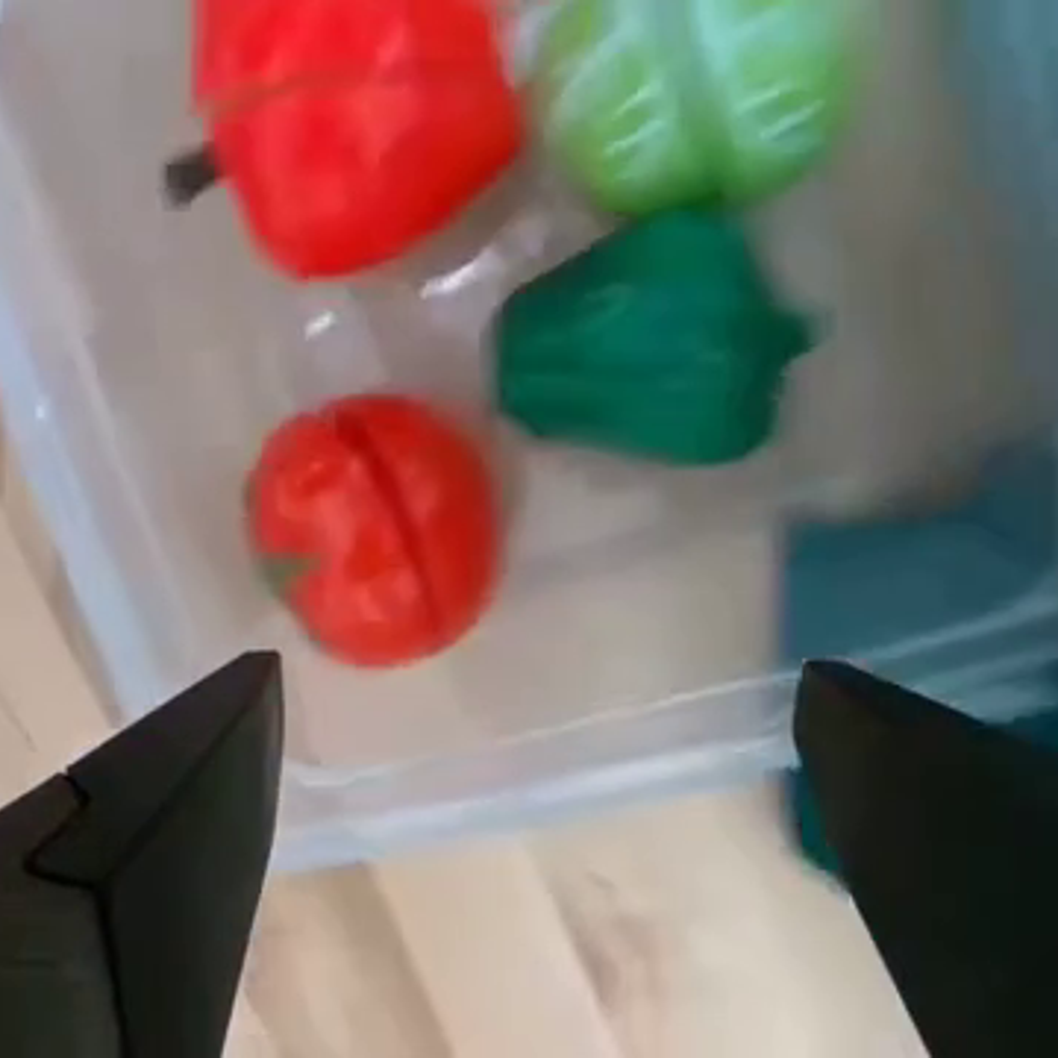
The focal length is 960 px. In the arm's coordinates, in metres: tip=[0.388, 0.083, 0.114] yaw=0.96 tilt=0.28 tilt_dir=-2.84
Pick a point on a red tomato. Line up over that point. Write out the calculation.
Red tomato: pixel (374, 527)
Going straight down, the gripper lands at: (600, 532)
Offset right in the picture ≈ -0.036 m
Offset up in the picture ≈ 0.009 m
Picture right, in the arm's axes = (cos(yaw), sin(yaw)) = (cos(0.96), sin(0.96)) = (0.574, 0.819)
Picture up, in the arm's axes = (-sin(yaw), cos(yaw)) = (-0.819, 0.574)
Move = offset right · picture right + offset up · picture up = -0.036 · (0.574, 0.819) + 0.009 · (-0.819, 0.574) = (-0.028, -0.024) m
New position = tip + move = (0.388, 0.083) + (-0.028, -0.024) = (0.360, 0.059) m
Length of the move = √((-0.028)² + (-0.024)²) = 0.037 m
Lined up before moving (within 0.02 m)? 0.037 ≥ 0.02, so no
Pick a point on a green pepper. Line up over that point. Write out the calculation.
Green pepper: pixel (648, 339)
Going straight down, the gripper lands at: (600, 532)
Offset right in the picture ≈ 0.010 m
Offset up in the picture ≈ 0.041 m
Picture right, in the arm's axes = (cos(yaw), sin(yaw)) = (cos(0.96), sin(0.96)) = (0.574, 0.819)
Picture up, in the arm's axes = (-sin(yaw), cos(yaw)) = (-0.819, 0.574)
Move = offset right · picture right + offset up · picture up = 0.010 · (0.574, 0.819) + 0.041 · (-0.819, 0.574) = (-0.028, 0.032) m
New position = tip + move = (0.388, 0.083) + (-0.028, 0.032) = (0.360, 0.115) m
Length of the move = √((-0.028)² + 0.032²) = 0.043 m
Lined up before moving (within 0.02 m)? 0.043 ≥ 0.02, so no
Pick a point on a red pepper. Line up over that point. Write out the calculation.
Red pepper: pixel (354, 98)
Going straight down, the gripper lands at: (600, 532)
Offset right in the picture ≈ -0.037 m
Offset up in the picture ≈ 0.079 m
Picture right, in the arm's axes = (cos(yaw), sin(yaw)) = (cos(0.96), sin(0.96)) = (0.574, 0.819)
Picture up, in the arm's axes = (-sin(yaw), cos(yaw)) = (-0.819, 0.574)
Move = offset right · picture right + offset up · picture up = -0.037 · (0.574, 0.819) + 0.079 · (-0.819, 0.574) = (-0.086, 0.015) m
New position = tip + move = (0.388, 0.083) + (-0.086, 0.015) = (0.302, 0.098) m
Length of the move = √((-0.086)² + 0.015²) = 0.087 m
Lined up before moving (within 0.02 m)? 0.087 ≥ 0.02, so no
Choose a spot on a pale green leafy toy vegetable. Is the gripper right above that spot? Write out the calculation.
Pale green leafy toy vegetable: pixel (689, 86)
Going straight down, the gripper lands at: (600, 532)
Offset right in the picture ≈ 0.015 m
Offset up in the picture ≈ 0.080 m
Picture right, in the arm's axes = (cos(yaw), sin(yaw)) = (cos(0.96), sin(0.96)) = (0.574, 0.819)
Picture up, in the arm's axes = (-sin(yaw), cos(yaw)) = (-0.819, 0.574)
Move = offset right · picture right + offset up · picture up = 0.015 · (0.574, 0.819) + 0.080 · (-0.819, 0.574) = (-0.057, 0.058) m
New position = tip + move = (0.388, 0.083) + (-0.057, 0.058) = (0.331, 0.141) m
Length of the move = √((-0.057)² + 0.058²) = 0.081 m
Lined up (within 0.02 m)? 0.081 ≥ 0.02, so no
